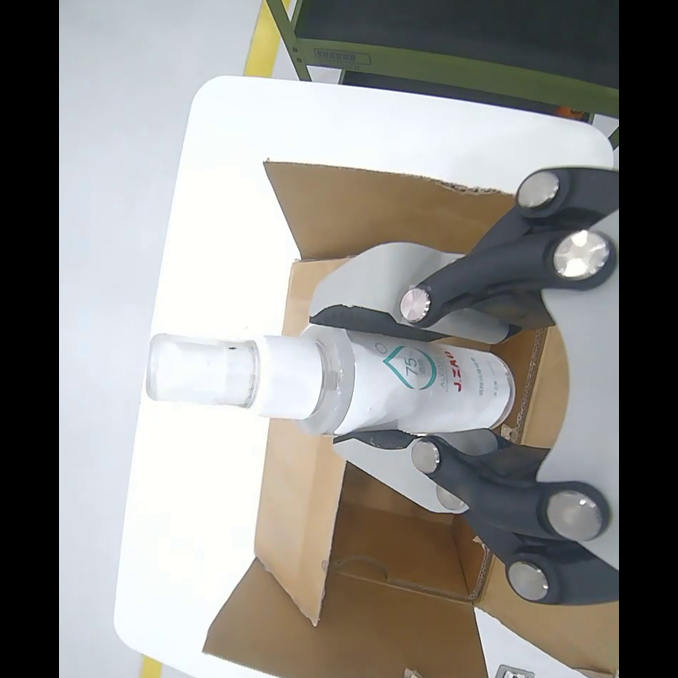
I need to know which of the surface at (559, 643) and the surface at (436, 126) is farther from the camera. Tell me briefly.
Looks like the surface at (436, 126).
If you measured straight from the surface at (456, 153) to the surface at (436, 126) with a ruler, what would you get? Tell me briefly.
That's roughly 47 millimetres.
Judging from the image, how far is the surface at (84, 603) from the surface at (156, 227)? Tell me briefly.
About 1572 millimetres, straight-line.
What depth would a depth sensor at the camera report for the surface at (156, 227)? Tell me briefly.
The camera is 1237 millimetres from the surface at (156, 227).
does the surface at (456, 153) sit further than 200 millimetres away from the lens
yes
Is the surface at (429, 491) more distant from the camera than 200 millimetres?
no
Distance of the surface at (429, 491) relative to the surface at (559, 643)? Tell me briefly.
Around 301 millimetres.
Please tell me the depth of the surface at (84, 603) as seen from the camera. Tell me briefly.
Roughly 1289 millimetres.
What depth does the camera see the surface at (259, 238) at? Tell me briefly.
I'd estimate 516 millimetres.
